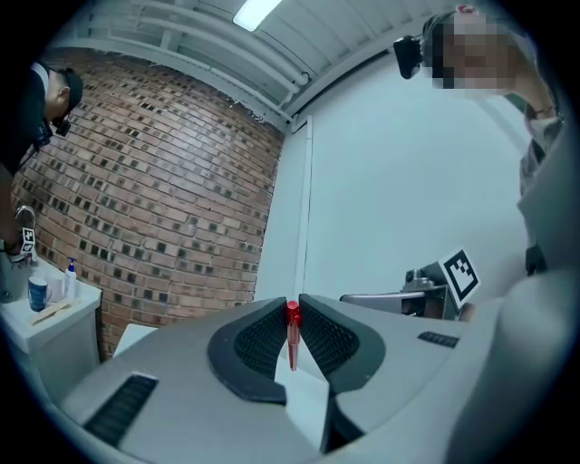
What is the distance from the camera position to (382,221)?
16.04 inches

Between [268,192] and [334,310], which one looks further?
[268,192]

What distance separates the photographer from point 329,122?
0.807 metres

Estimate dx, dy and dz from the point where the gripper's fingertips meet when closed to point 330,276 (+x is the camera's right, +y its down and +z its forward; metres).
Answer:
(0.139, 0.118, 0.377)

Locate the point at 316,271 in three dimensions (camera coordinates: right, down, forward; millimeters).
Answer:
(104, 163, 537)

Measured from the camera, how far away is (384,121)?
0.483m

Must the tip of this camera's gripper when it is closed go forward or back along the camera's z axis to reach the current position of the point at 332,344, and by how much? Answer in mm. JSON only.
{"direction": "back", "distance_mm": 44}

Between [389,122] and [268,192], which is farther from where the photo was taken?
[268,192]

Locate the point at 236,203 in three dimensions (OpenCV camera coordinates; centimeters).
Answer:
(-35.4, -18.0, 83.8)

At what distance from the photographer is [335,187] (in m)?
0.602

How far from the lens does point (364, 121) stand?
0.575 metres

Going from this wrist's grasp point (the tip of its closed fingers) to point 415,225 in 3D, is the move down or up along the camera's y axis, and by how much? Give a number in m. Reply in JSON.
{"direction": "up", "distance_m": 0.071}

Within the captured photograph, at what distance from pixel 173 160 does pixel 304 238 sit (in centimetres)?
85.9

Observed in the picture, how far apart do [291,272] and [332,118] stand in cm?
106.6

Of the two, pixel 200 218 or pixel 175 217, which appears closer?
pixel 175 217

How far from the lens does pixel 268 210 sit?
3.292 ft

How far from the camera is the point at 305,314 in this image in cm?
9.5

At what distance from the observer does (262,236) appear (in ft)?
3.062

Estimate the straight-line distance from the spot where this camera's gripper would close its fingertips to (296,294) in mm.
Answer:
471

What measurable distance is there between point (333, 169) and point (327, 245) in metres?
0.398

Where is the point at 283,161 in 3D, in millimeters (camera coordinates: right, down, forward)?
(-67, -599, 1102)

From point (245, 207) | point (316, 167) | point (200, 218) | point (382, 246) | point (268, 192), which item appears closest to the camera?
point (382, 246)

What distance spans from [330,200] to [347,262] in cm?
29.0

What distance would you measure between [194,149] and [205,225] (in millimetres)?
494

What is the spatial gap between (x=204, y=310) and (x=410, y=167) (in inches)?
44.49

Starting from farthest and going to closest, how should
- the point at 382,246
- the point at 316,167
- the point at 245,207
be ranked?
the point at 245,207 > the point at 316,167 > the point at 382,246

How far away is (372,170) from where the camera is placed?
0.485m
